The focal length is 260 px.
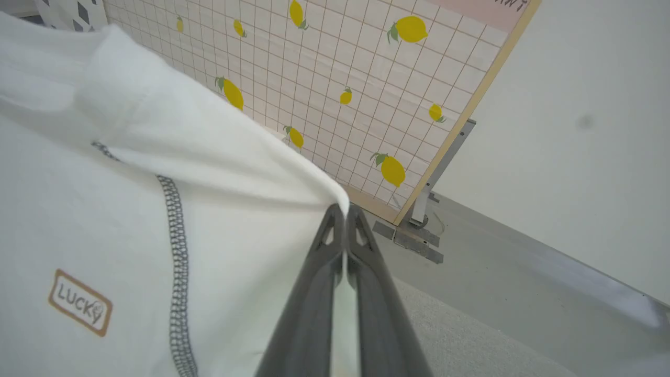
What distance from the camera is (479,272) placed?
84.4cm

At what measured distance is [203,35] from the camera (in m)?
0.777

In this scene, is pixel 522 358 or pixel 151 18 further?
pixel 151 18

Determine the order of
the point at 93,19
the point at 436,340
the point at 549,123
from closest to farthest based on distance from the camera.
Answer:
the point at 436,340 < the point at 549,123 < the point at 93,19

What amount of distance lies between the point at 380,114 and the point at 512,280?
0.712m

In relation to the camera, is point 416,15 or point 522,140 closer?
point 416,15

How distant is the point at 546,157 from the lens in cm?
72.8

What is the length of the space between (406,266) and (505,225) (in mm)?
411

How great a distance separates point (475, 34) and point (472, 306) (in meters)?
0.714

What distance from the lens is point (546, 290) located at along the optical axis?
85.2 cm

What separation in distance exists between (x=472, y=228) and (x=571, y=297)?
1.281 ft

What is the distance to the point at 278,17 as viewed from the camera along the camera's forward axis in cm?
65.3

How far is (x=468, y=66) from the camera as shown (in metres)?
0.546

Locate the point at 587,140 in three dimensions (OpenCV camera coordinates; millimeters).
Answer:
(674, -127, 660)

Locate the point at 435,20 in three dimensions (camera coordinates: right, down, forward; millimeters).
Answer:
(209, -346, 524)

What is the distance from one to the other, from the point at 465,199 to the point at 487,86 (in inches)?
18.33

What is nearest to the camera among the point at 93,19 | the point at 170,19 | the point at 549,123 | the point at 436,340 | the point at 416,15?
the point at 436,340

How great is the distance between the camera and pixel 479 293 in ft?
2.597

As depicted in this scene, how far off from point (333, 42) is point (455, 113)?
34.4cm

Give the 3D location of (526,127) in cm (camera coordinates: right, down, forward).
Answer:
(53.6, -16.8, 70.7)

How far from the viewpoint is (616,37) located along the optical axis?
1.732ft

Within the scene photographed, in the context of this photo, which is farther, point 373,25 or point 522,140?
point 522,140

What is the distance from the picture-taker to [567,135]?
67.4cm
